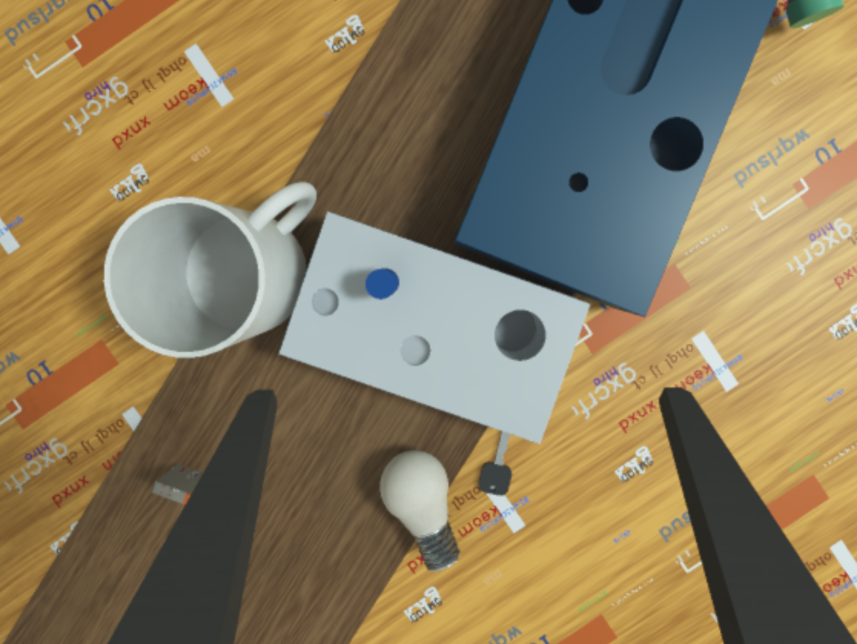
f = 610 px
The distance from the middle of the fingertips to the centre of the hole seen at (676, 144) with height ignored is 0.161 m.
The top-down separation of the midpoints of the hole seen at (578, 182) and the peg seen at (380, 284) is 0.128 m.
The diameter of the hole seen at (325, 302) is 0.017 m.
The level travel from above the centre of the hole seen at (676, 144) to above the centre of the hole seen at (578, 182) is 0.061 m.
